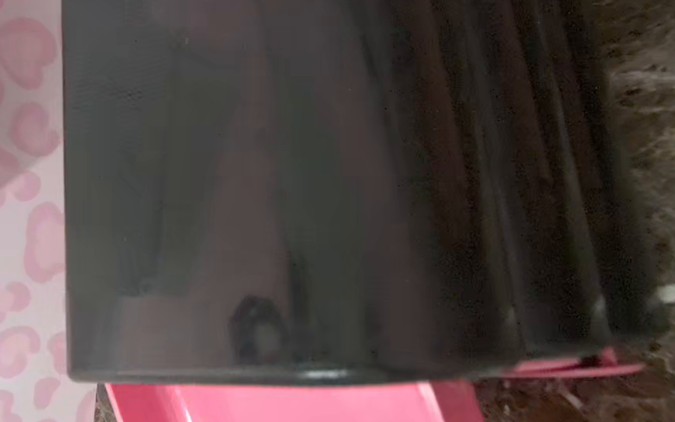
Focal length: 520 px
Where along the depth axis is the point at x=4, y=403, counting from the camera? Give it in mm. 542 mm
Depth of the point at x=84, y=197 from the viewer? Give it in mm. 210 mm
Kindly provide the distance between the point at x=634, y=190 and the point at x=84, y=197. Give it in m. 0.237 m
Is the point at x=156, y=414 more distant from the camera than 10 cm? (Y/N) Y
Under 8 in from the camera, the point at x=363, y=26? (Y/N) Y
